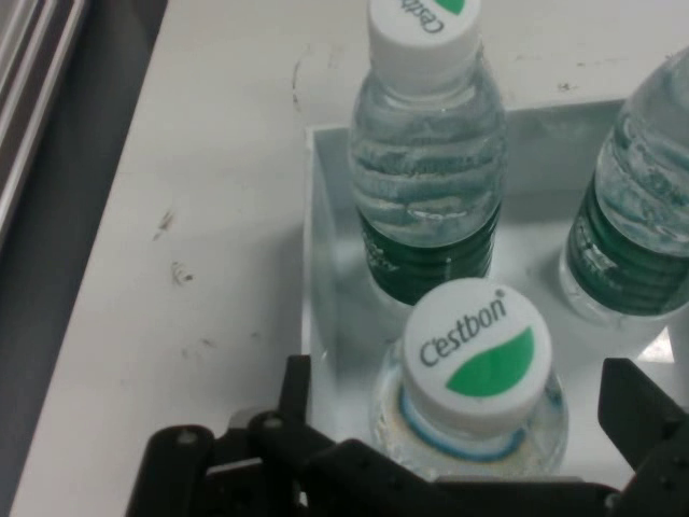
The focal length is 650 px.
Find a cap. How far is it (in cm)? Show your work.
Location: (477, 347)
Edge pixels: (459, 430), (492, 282)
Size in pixels = sqrt((492 - 459)^2 + (430 - 282)^2) = 152 px
Physical size: about 3.3 cm
Distance = focal length * physical size / size in pixels = 650 * 3.3 / 152 = 14.1 cm
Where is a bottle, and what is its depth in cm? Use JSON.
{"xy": [429, 134], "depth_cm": 20.6}
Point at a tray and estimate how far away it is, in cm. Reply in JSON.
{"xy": [350, 327], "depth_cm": 33.0}
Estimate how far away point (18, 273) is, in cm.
50.9
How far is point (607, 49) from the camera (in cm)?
38.2
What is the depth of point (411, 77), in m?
0.186
